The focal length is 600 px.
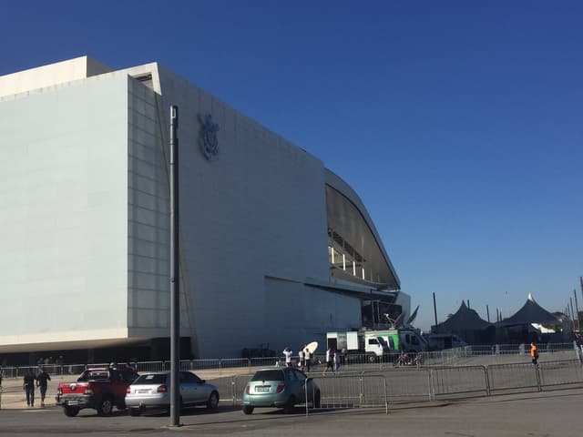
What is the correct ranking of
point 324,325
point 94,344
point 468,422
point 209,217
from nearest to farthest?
point 468,422
point 94,344
point 209,217
point 324,325

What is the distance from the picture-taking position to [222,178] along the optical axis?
183 feet

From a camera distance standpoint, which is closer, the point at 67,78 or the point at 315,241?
the point at 67,78

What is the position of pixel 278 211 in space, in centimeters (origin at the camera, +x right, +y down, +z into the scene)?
(-146, -76, 6694)

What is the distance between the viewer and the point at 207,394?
67.6 feet

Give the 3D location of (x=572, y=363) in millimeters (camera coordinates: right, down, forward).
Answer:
(14203, 7343, 30531)

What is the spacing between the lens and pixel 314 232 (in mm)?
76062

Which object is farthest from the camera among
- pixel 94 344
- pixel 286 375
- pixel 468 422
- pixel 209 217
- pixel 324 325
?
pixel 324 325

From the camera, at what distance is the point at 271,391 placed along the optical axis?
59.4 feet

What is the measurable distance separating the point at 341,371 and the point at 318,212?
44111mm

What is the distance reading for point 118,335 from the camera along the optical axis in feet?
137

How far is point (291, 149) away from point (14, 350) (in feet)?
125

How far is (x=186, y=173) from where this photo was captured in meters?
50.7

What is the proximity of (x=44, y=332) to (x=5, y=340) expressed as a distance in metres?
3.48

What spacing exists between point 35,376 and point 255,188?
36087mm

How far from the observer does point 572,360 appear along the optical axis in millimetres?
30734

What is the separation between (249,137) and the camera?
61.4 meters

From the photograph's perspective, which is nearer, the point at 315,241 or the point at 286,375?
the point at 286,375

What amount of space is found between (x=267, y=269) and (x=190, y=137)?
17.4 meters

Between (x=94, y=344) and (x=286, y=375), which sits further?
(x=94, y=344)

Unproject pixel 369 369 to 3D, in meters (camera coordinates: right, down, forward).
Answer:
(4.71, 9.11, 36.50)

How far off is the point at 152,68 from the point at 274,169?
21878 mm

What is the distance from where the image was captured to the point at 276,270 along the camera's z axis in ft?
212
